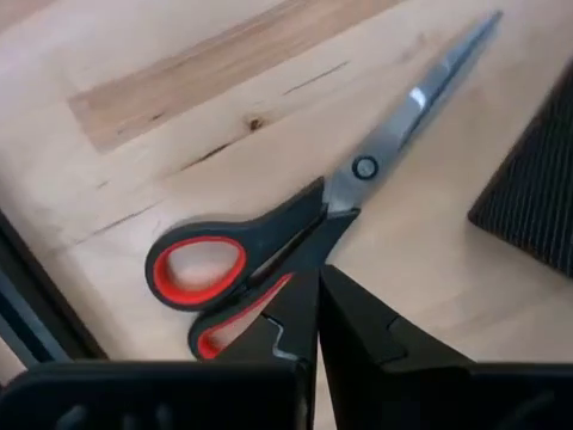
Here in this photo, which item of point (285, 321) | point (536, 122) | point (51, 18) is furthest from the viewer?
point (536, 122)

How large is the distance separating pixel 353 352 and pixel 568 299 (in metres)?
0.178

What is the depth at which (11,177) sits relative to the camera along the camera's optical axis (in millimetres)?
160

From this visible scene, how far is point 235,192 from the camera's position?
0.547ft

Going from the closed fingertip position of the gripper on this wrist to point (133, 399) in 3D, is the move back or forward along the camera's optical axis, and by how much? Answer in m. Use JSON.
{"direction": "back", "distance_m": 0.075}

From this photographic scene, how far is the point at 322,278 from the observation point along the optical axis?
0.093m

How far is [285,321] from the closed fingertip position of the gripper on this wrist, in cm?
4.1

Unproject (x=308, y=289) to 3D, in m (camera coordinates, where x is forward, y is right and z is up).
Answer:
(0.086, 0.005, -0.017)

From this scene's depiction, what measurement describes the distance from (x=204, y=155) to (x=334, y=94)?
5.9cm

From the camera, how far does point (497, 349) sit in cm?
19.6

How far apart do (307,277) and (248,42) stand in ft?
0.334

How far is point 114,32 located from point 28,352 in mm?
136

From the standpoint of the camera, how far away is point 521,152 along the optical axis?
16.6 cm

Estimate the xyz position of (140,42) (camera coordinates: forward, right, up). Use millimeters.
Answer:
(149, -56, 66)

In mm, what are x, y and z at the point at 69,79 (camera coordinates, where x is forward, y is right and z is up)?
(151, -85, 53)

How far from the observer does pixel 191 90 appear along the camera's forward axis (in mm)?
154

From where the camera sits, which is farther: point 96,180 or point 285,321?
point 96,180

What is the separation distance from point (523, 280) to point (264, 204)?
0.132 m

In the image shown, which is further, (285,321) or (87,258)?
(87,258)

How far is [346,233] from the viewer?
17.4cm

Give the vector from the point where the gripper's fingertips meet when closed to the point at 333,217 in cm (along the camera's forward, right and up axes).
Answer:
(5.7, 0.9, 1.9)

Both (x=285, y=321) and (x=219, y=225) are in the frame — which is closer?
(x=285, y=321)

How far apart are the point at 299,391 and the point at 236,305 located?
145 millimetres

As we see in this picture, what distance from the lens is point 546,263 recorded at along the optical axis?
0.168 metres

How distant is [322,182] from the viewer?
6.52 inches

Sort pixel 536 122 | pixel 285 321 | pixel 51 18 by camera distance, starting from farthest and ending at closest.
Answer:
pixel 536 122, pixel 51 18, pixel 285 321

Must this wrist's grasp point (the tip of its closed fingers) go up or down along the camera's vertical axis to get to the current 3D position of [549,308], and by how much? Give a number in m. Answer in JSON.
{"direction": "down", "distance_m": 0.027}
